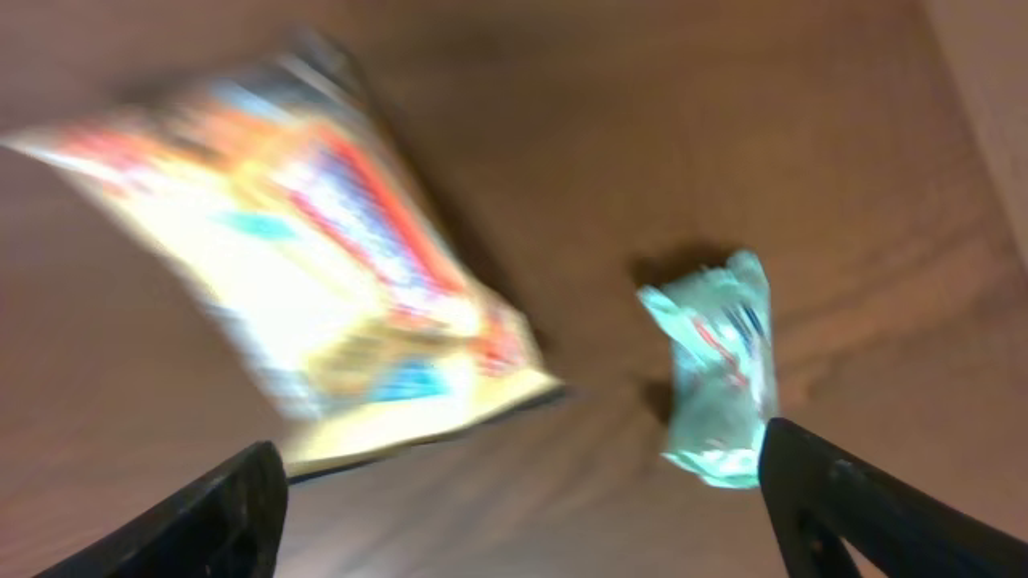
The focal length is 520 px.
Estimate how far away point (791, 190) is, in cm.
29.7
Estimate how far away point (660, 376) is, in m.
0.278
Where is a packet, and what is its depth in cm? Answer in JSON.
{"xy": [712, 307], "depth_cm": 26.6}
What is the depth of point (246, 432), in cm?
24.2
